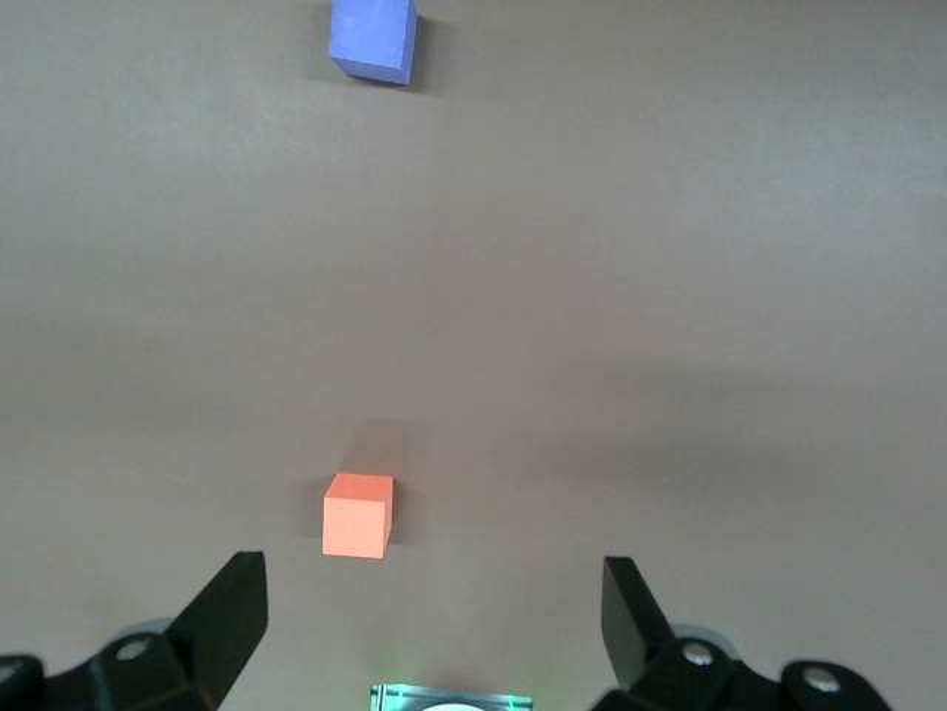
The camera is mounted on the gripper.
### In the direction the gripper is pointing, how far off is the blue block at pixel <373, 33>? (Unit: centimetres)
Approximately 32.5 cm

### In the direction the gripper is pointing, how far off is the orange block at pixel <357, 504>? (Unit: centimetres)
Approximately 38.8 cm

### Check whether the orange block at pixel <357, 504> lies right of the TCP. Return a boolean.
False

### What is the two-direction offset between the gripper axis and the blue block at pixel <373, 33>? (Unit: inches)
Left: 2.7 in / up: 11.1 in

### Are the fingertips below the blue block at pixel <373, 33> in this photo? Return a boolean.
True

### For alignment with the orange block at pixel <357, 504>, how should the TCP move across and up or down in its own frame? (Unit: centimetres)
Left: 10.4 cm / down: 13.0 cm

